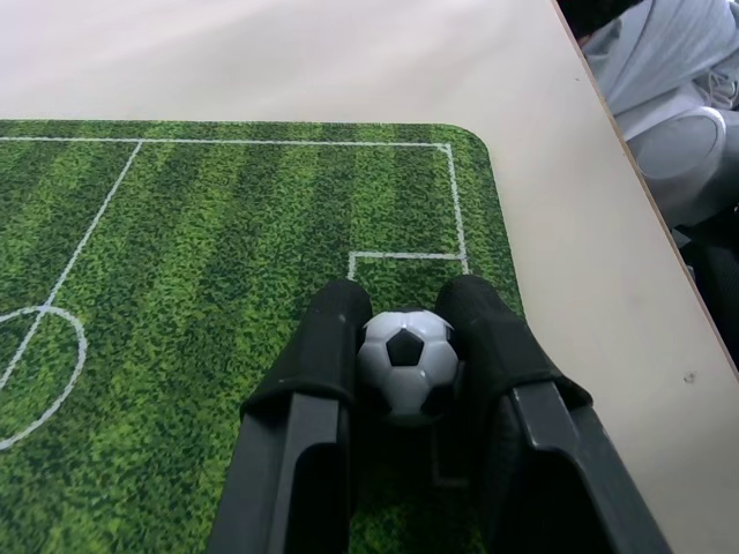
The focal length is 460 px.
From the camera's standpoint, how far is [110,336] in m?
0.104

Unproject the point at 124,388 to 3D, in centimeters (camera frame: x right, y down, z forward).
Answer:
(-5.1, 2.3, 9.4)

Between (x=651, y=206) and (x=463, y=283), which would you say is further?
(x=651, y=206)

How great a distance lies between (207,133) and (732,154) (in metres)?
0.350

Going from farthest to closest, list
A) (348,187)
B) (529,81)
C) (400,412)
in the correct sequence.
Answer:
1. (529,81)
2. (348,187)
3. (400,412)

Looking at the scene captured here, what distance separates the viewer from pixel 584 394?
63 millimetres

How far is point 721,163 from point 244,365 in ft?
1.218

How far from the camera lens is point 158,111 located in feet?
0.576

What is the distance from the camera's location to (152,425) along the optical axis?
3.46 inches

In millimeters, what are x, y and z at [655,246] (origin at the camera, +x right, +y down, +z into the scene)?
(78, -9, 123)

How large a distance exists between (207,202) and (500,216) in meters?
0.085

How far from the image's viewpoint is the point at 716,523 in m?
0.081

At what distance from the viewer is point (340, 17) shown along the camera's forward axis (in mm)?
229

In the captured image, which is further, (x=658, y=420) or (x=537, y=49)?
(x=537, y=49)

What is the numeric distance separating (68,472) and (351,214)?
0.287 feet

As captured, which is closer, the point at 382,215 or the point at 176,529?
the point at 176,529

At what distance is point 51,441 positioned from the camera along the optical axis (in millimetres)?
90

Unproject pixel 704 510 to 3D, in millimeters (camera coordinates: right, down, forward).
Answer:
(61, 43, 82)

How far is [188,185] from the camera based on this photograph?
139 millimetres

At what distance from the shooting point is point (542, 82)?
181 mm

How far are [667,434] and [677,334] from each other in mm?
26

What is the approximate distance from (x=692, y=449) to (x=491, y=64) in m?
0.163

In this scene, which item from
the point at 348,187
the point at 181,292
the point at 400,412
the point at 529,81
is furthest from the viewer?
the point at 529,81
